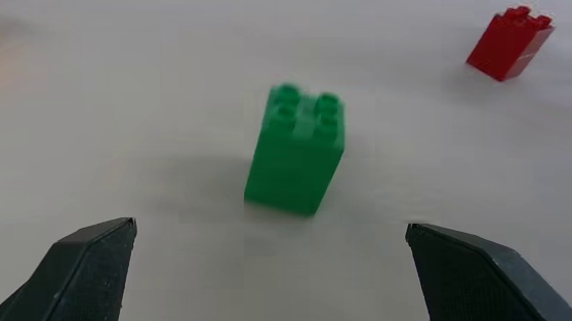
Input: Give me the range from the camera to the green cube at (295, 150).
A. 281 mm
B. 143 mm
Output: B.
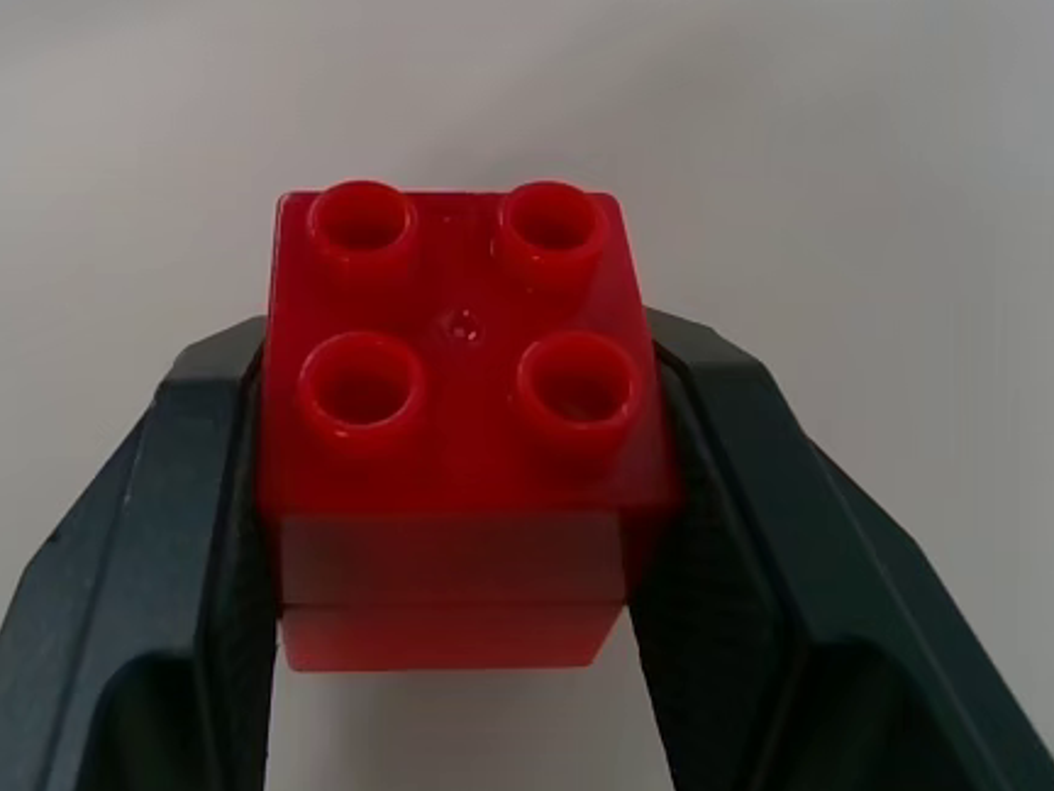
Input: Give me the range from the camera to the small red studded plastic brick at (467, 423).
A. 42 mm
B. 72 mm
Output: B.
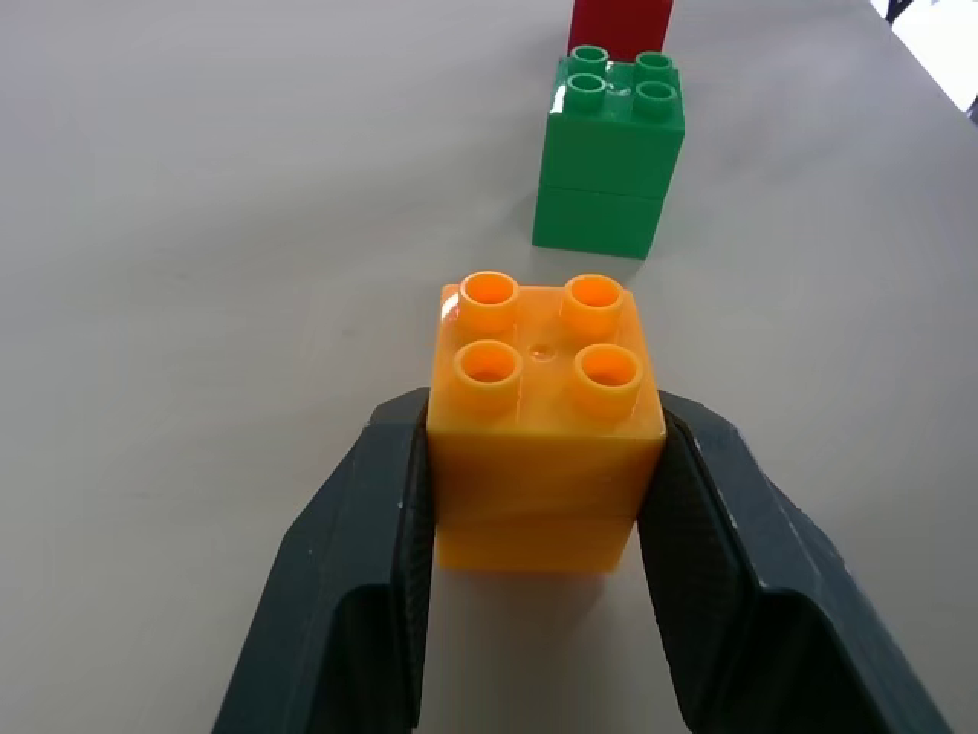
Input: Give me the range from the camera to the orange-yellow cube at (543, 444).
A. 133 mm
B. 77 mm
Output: B.
